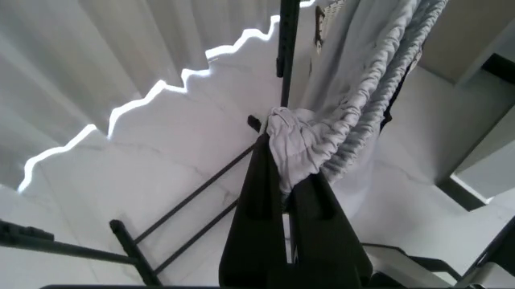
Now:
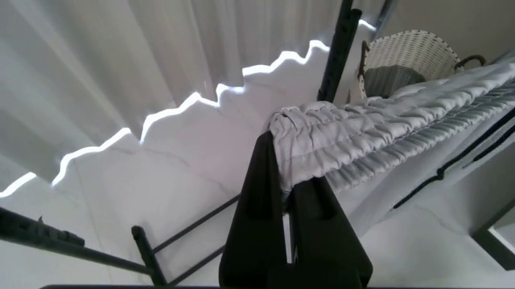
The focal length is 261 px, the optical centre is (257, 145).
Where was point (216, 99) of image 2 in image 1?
[182, 85]
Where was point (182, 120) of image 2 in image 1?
[149, 109]
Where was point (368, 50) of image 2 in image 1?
[323, 15]
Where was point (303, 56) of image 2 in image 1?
[266, 33]
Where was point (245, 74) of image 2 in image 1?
[208, 56]
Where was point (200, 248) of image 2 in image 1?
[182, 232]
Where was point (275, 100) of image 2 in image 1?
[242, 80]
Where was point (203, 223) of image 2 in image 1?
[182, 208]
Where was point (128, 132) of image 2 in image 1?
[93, 128]
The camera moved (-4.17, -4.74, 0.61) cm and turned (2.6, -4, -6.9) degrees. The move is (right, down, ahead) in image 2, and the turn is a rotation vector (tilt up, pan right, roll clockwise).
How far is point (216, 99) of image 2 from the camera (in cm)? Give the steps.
Same point in image 1: (182, 85)
Lens distortion: small
With the camera's turn undone = (182, 85) rotated by (-2.6, 4, 6.9) degrees = (209, 91)
Disparity in y = 91 − 99 = -8 px, too small to triangulate
Depth by eye ≈ 138.8 cm
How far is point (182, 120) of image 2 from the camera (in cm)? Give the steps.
Same point in image 1: (149, 109)
Lens distortion: small
With the camera's turn undone = (149, 109) rotated by (-2.6, 4, 6.9) degrees = (175, 111)
Disparity in y = 111 − 120 = -9 px, too small to triangulate
Depth by eye ≈ 134.4 cm
